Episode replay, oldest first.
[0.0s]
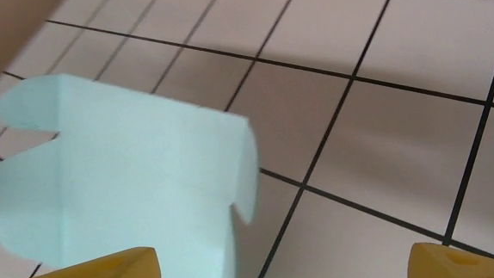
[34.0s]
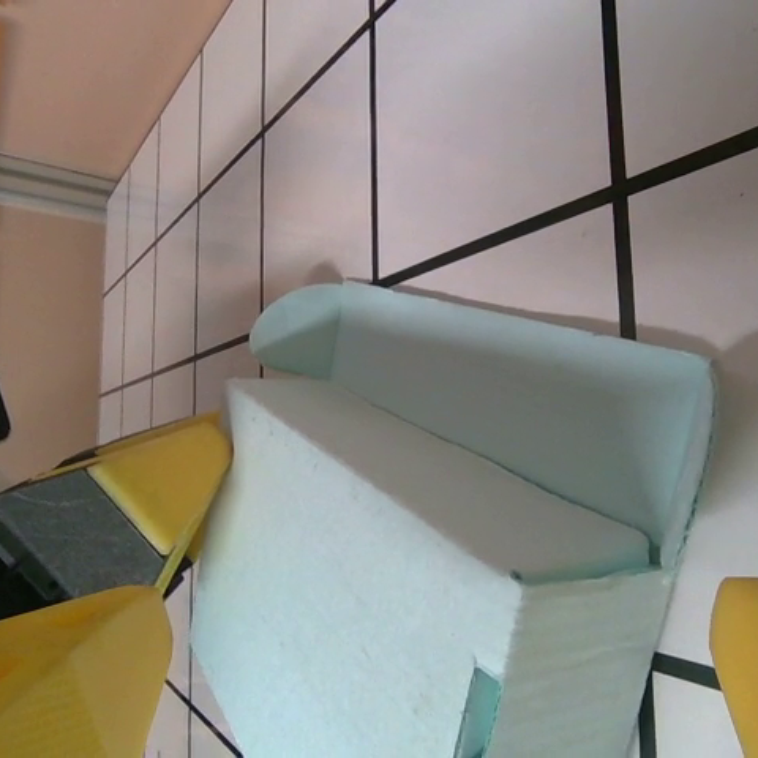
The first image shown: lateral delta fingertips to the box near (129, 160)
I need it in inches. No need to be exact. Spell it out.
Three inches left
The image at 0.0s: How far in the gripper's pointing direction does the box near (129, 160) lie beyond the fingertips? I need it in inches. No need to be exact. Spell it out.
Four inches
